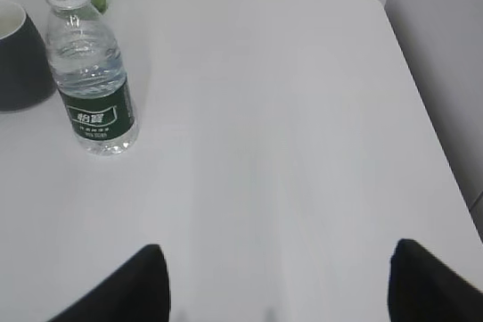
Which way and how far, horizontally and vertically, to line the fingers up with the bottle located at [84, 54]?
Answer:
left by 5.8 in, up by 1.0 in
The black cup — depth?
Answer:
16.4 in
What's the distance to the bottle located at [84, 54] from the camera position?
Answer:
13.2 in
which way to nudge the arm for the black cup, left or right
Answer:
left
